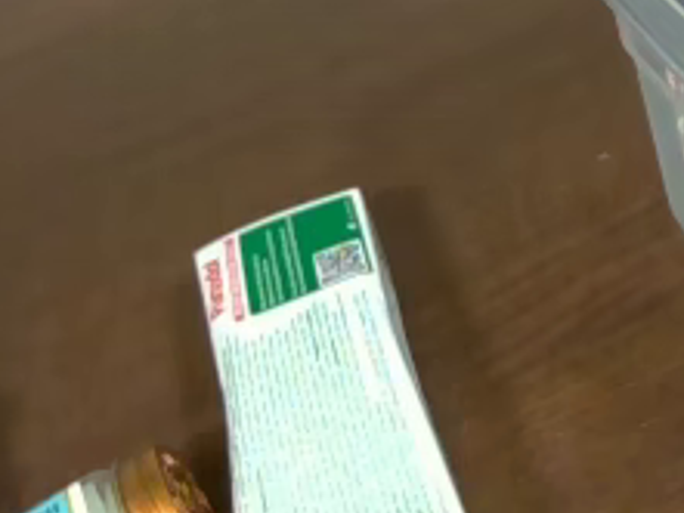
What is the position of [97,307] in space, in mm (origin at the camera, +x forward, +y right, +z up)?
(337, -77, -15)

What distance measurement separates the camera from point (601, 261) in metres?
0.276

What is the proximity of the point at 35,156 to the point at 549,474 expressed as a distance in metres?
0.252

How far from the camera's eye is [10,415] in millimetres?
318

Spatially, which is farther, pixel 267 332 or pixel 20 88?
pixel 20 88

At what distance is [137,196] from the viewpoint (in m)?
0.367

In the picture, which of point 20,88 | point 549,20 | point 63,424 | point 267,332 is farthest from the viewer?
point 20,88

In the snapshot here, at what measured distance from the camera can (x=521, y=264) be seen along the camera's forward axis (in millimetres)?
285

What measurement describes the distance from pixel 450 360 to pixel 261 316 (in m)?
0.052

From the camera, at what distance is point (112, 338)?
1.063 ft

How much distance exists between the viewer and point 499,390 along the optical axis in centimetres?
26.1

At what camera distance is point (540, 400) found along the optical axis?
0.838 feet

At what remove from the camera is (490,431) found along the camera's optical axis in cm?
25.5

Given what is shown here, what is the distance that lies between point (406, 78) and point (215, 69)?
0.285ft

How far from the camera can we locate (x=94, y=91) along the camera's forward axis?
0.422 m

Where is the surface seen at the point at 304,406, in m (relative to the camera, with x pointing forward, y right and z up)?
(0.243, -0.008, -0.034)

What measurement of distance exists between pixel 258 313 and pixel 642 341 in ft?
0.325

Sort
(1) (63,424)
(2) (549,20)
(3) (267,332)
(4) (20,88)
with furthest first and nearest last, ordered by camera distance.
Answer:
(4) (20,88)
(2) (549,20)
(1) (63,424)
(3) (267,332)

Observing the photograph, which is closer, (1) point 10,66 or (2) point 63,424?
(2) point 63,424

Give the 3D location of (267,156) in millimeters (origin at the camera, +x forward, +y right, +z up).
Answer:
(357, -25, 36)

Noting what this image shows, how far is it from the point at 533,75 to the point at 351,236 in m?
0.104

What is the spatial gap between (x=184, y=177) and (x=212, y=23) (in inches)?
3.71

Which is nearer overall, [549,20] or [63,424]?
[63,424]
